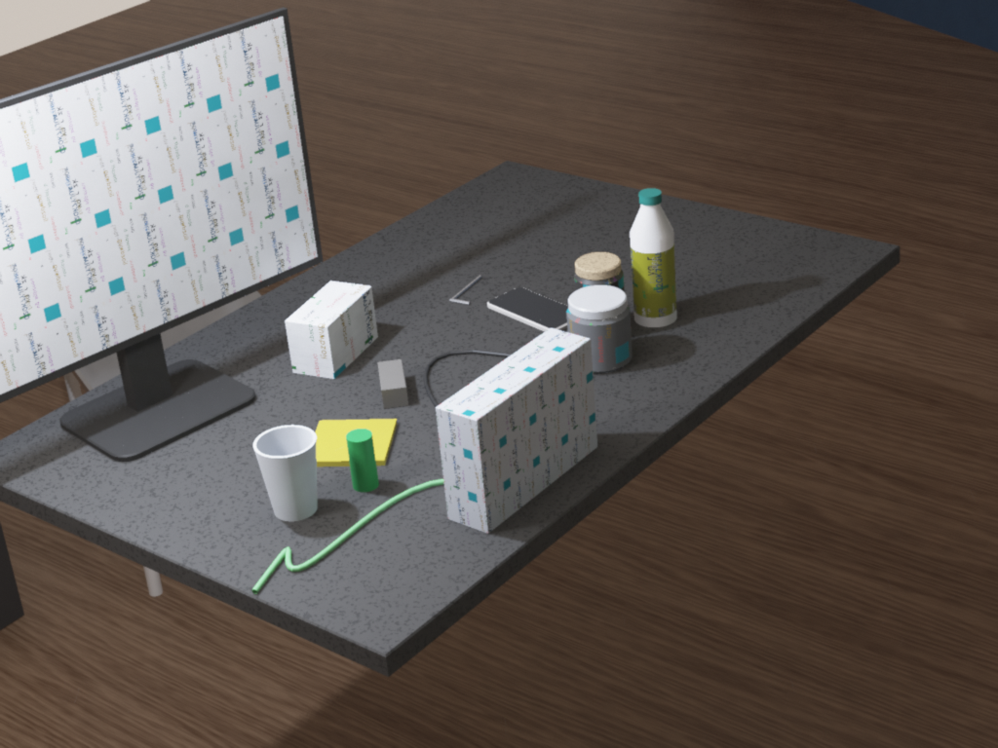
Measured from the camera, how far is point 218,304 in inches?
92.18

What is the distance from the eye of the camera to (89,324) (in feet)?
7.249

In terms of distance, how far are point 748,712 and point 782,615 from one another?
11.65 inches

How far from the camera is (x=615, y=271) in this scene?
2.360 metres

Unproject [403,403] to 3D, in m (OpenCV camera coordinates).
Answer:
(-0.125, 0.039, 2.287)

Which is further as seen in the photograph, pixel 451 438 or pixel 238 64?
pixel 238 64

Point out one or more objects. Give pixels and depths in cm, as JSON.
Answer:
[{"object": "monitor", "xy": [150, 222], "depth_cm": 222.7}, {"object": "cup", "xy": [289, 470], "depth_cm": 202.7}]

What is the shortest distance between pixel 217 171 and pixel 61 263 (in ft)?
0.800

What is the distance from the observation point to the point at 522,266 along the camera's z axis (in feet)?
8.649

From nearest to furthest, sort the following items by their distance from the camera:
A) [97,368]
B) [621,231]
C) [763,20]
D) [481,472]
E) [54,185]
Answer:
[481,472] → [54,185] → [621,231] → [97,368] → [763,20]

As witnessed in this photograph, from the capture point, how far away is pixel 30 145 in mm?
2077

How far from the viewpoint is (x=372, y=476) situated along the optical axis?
2.108 m

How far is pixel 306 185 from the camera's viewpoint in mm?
2382

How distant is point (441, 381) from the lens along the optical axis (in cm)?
234.2

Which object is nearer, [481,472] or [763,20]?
[481,472]

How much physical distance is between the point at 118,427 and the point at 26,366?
166mm

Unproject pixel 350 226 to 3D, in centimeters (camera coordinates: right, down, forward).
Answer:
(-43.8, -43.5, 519.4)

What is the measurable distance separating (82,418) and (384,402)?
1.312 feet
